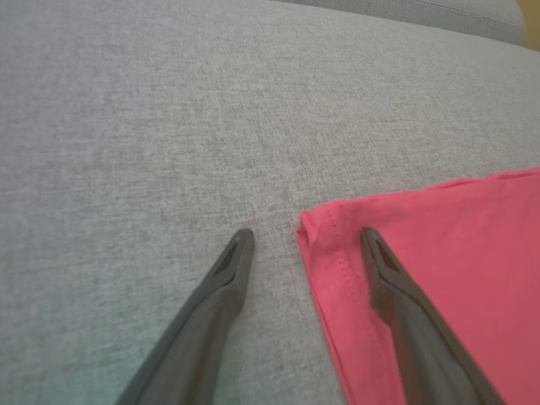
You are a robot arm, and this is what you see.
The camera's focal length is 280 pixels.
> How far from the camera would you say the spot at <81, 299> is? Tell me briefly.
Somewhere near 0.090 m.
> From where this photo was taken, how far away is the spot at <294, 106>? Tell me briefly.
Maybe 0.148 m.
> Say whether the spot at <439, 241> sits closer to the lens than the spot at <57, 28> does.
Yes.
